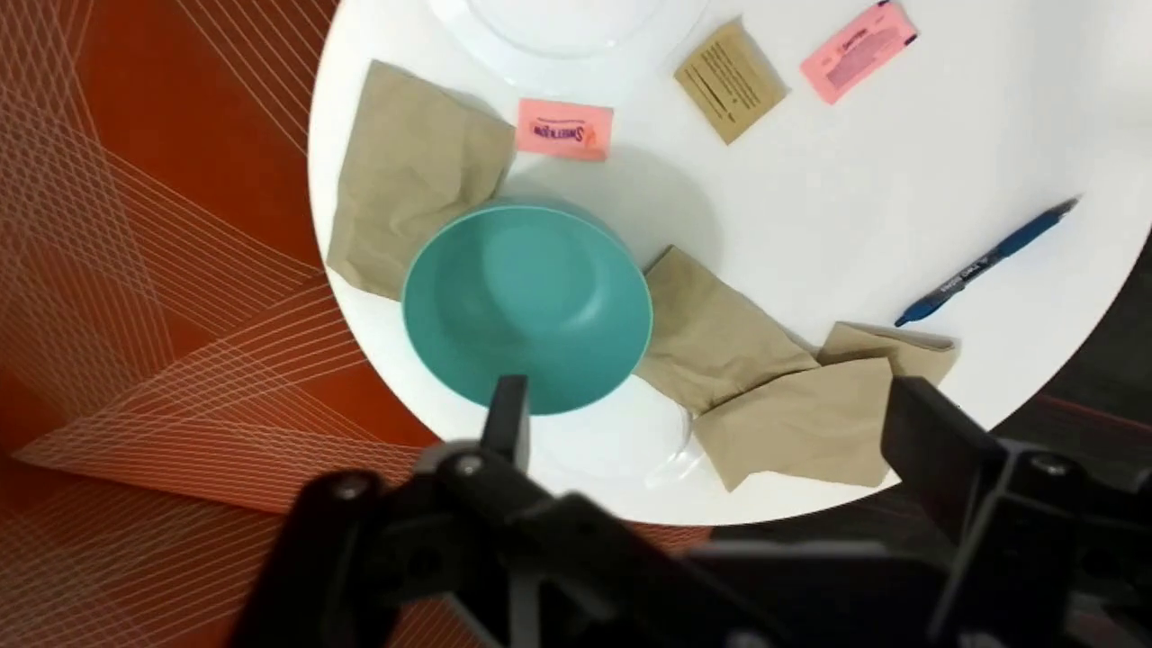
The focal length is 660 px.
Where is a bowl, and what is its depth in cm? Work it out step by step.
Position in the image: (526, 300)
Edge pixels: (431, 371), (624, 247)
Apparent size = √((624 - 431)² + (371 - 247)²) = 229 px
True size ≈ 16.5 cm
Distance = focal length · true size / apparent size = 660 · 16.5 / 229 = 47.6 cm
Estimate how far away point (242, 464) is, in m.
1.001
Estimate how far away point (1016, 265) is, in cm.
48.7
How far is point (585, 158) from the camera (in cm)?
45.4
